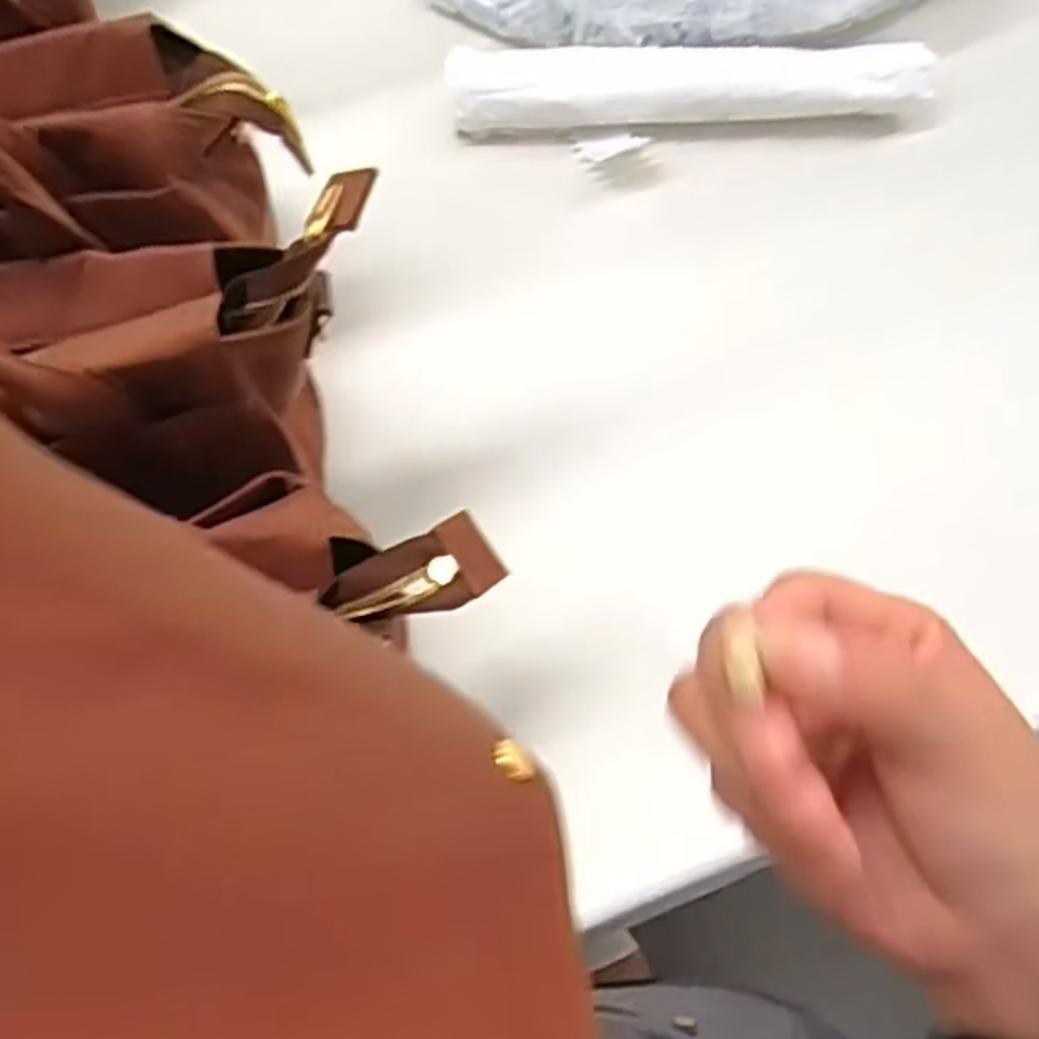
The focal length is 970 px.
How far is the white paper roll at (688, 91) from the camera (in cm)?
60.2
